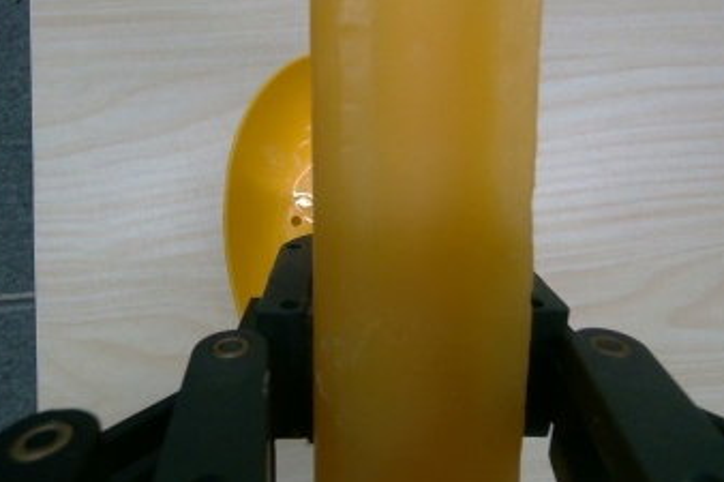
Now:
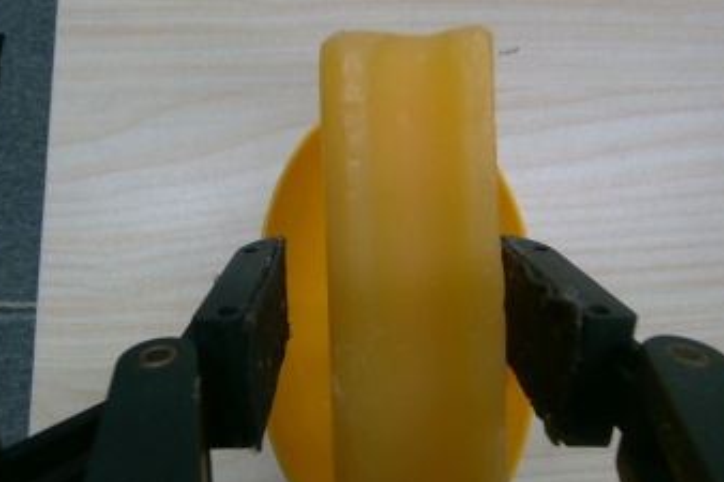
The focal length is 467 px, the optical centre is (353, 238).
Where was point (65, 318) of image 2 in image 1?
[61, 278]
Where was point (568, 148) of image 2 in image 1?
hidden
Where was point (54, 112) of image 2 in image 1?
[35, 97]
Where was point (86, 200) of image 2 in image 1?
[72, 174]
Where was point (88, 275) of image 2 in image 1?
[79, 240]
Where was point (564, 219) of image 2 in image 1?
hidden
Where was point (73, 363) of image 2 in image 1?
[72, 316]
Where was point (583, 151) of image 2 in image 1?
hidden
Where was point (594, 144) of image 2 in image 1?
hidden
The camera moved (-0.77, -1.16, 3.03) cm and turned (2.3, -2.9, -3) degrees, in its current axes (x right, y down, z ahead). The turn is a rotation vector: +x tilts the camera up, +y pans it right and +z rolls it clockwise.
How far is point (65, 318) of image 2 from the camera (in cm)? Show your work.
Same point in image 1: (61, 278)
Lens distortion: small
Without the rotation = (61, 278) rotated by (-2.3, 2.9, 3) degrees = (90, 281)
Parallax in y = 281 - 318 = -37 px
Pixels from centre = 281 - 238 = 43 px
Depth = (focal length * move down - pixels from centre * move ahead) / parallax = (467 * (-1.16) - 43 * 3.03) / (-37) = (-541.72 - 130.29) / (-37) = -672.01 / (-37) = 18.2 cm
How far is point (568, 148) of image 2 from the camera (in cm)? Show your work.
Same point in image 1: hidden, so can't triangulate
Estimated depth: about 19.8 cm
